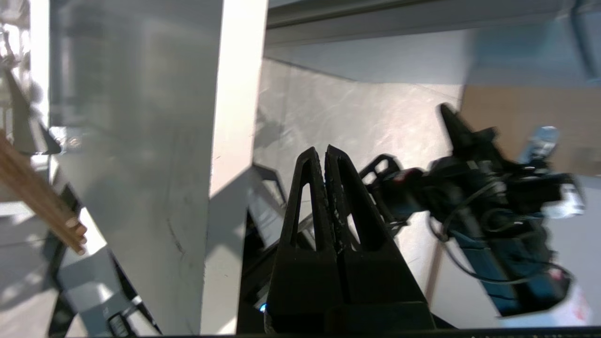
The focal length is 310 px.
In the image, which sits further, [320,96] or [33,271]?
[320,96]

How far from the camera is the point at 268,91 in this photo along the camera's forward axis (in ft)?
3.73

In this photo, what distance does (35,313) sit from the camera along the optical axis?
74.9cm

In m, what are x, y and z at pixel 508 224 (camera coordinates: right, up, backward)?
(0.259, -0.062, -0.369)

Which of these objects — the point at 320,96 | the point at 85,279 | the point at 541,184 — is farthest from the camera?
the point at 320,96

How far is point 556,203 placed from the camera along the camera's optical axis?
33.1cm

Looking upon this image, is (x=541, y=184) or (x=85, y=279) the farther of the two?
(x=85, y=279)

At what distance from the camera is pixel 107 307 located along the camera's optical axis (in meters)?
0.62

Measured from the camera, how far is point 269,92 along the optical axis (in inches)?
45.11

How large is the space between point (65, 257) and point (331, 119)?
1063 millimetres

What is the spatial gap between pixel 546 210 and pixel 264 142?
0.95 meters

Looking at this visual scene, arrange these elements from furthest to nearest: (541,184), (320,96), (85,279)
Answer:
(320,96)
(85,279)
(541,184)

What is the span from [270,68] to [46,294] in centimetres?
93.8

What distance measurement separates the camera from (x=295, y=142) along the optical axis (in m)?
1.27

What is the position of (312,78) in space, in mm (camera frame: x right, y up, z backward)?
(60, 392, -1259)

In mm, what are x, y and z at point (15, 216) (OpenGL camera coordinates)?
(-643, -99, -697)

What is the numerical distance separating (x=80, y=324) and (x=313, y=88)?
1059mm

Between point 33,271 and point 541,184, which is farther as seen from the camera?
point 33,271

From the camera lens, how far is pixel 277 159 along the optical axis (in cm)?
123.4

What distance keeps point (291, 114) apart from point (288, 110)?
2.0 cm

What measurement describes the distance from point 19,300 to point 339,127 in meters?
1.20

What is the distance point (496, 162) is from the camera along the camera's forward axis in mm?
382

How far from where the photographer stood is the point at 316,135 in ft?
4.35
